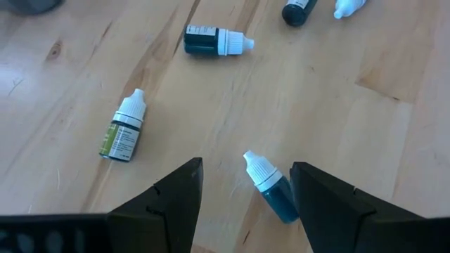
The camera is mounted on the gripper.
How far does the arm still need to advance before the fingertips are even with the teal bottle near column 271, row 189?
1.9 cm
How far does the dark bottle near column 214, row 40 sit to either side of the jaws?
left: 1.9 cm
How far are the fingers' ends from the green-labelled bottle near column 124, row 128?
(A) 37.8 cm
(B) 17.5 cm
(C) 8.1 cm
(D) 3.7 cm
(C)
Looking down the gripper's axis, how far ahead of the tips is the dark bottle near column 214, row 40?
(A) 35.3 cm
(B) 6.6 cm
(C) 11.6 cm
(D) 20.2 cm
(B)
how far is the teal bottle near column 271, row 189 off the gripper line vertically in the hand cam
(A) down: 2.5 cm
(B) up: 2.5 cm
(A)
I'd like to know the vertical offset, gripper frame, from my fingers' line to the dark bottle near column 214, row 40.
(A) down: 5.9 cm
(B) up: 5.9 cm
(B)
